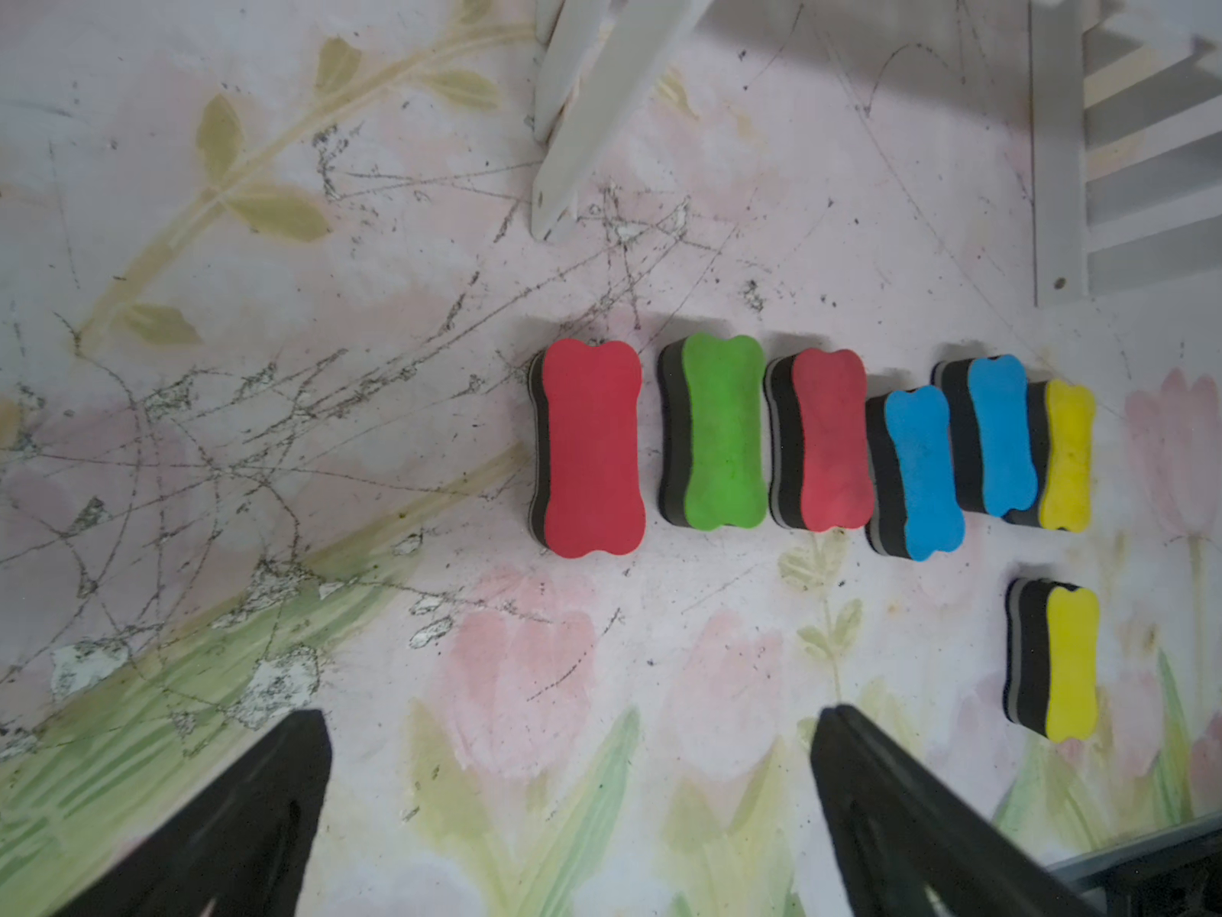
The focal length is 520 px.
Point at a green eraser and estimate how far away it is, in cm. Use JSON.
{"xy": [711, 374], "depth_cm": 19.7}
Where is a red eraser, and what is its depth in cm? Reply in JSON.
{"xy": [589, 513], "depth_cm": 18.0}
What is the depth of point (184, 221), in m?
0.162
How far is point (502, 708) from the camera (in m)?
0.189
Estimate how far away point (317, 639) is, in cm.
17.1
